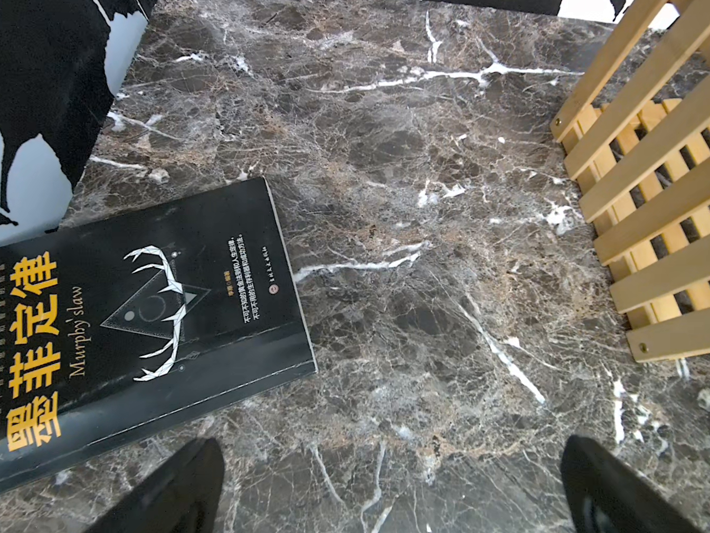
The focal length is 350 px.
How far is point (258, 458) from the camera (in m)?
0.23
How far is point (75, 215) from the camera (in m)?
0.28
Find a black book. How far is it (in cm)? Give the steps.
Pixel: (126, 321)
Opposite edges: (74, 228), (134, 440)
Apparent size = sqrt((134 - 74)**2 + (440 - 228)**2) = 220 px
True size ~ 14.7 cm
Distance = focal length * true size / apparent size = 350 * 14.7 / 220 = 23.4 cm
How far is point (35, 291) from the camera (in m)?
0.24
